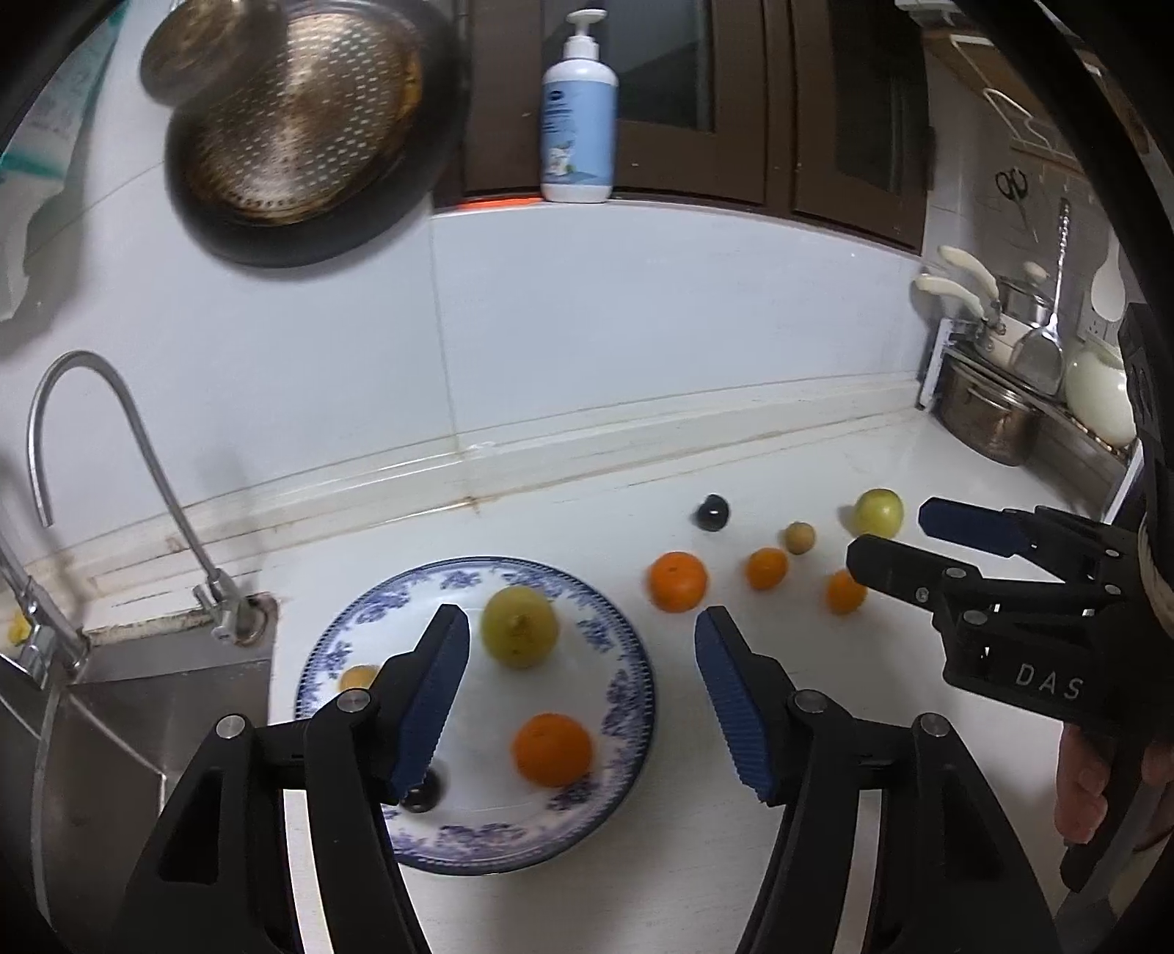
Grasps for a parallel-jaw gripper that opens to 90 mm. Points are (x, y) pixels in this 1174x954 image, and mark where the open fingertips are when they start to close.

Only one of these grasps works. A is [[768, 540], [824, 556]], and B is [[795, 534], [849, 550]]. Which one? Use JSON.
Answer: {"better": "A", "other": "finger_hits_object"}

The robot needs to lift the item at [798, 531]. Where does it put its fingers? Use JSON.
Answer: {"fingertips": [[776, 534], [815, 558]]}

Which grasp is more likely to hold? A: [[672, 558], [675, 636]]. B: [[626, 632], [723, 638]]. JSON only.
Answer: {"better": "A", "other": "misses"}

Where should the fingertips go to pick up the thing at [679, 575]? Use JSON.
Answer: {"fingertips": [[630, 590], [720, 597]]}

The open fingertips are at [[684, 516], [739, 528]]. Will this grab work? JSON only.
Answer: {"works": true}

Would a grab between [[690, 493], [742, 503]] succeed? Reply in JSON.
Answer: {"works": false, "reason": "misses"}

